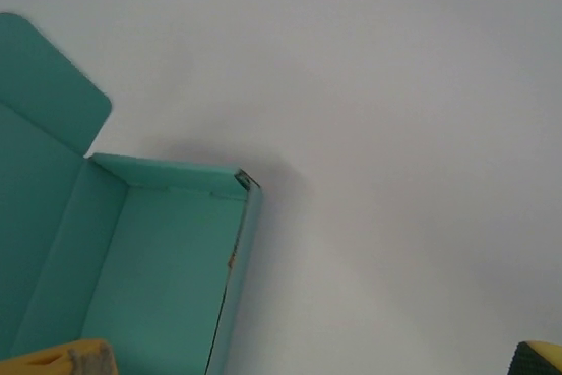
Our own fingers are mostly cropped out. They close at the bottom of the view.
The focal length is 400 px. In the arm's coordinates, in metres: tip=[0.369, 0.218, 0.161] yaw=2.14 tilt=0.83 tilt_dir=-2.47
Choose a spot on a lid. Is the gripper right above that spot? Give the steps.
Lid: pixel (33, 174)
Going straight down, the gripper lands at: (342, 365)
Offset right in the image ≈ -0.155 m
Offset up in the image ≈ 0.095 m
Image right, in the arm's axes = (cos(yaw), sin(yaw)) = (cos(2.14), sin(2.14)) = (-0.539, 0.842)
Image up, in the arm's axes = (-sin(yaw), cos(yaw)) = (-0.842, -0.539)
Move = offset right * image right + offset up * image up = -0.155 * (-0.539, 0.842) + 0.095 * (-0.842, -0.539) = (0.004, -0.182) m
New position = tip + move = (0.369, 0.218) + (0.004, -0.182) = (0.373, 0.036) m
Length of the move = sqrt(0.004^2 + (-0.182)^2) = 0.182 m
Lined up (within 0.02 m)? 0.182 >= 0.02, so no
